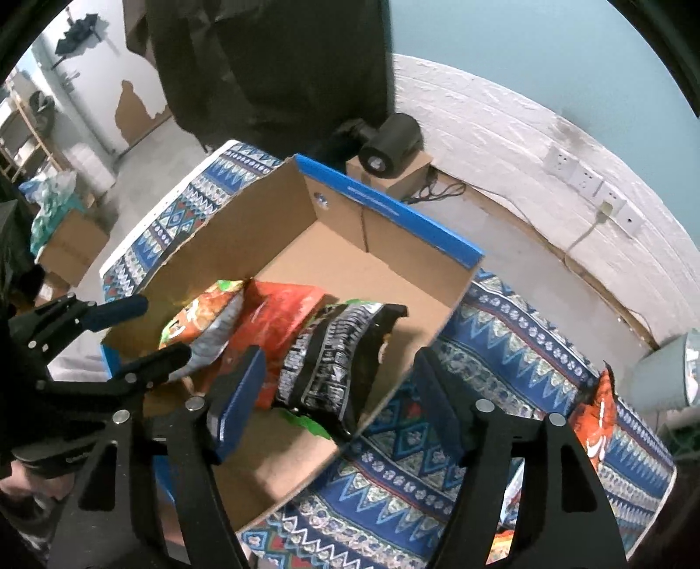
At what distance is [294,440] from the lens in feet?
0.776

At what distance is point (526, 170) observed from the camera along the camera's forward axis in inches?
22.66

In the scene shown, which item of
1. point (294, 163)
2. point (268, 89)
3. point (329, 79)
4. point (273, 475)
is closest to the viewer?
point (273, 475)

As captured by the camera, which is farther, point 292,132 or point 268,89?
point 292,132

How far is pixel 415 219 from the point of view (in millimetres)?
211

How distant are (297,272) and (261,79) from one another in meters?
0.424

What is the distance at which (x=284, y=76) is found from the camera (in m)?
0.443

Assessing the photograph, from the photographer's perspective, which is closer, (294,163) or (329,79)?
(294,163)

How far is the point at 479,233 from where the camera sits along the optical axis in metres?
0.746

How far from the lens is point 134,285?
1.210 feet

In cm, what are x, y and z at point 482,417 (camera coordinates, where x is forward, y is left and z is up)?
(6.5, -4.3, -4.0)

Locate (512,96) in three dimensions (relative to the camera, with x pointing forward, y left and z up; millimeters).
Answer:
(443, -430, 460)

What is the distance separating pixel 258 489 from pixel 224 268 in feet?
0.822

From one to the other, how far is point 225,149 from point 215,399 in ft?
1.777

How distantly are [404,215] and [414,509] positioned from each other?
0.280 m

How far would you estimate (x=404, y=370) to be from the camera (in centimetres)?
25.9

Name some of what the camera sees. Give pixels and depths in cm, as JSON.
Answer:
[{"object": "black cylinder", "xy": [390, 145], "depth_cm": 67.8}, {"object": "black bag", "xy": [333, 350], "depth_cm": 16.8}]

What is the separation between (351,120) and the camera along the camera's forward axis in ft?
2.217
